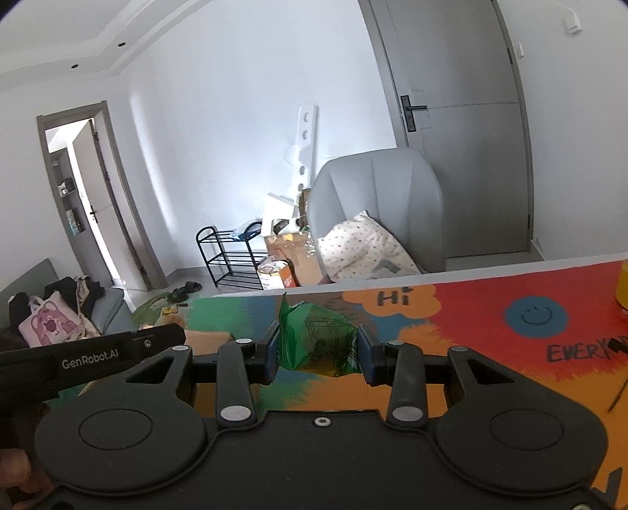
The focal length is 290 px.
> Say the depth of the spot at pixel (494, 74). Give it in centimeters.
Maybe 129 cm.
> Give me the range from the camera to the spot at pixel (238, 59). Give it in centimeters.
171 cm, roughly.
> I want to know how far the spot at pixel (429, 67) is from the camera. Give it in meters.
1.41 m, roughly.
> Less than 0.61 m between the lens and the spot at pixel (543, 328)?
Yes.
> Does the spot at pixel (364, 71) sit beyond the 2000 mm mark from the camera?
No.
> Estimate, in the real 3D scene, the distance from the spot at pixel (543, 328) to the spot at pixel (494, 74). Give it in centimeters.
The distance is about 174 cm.
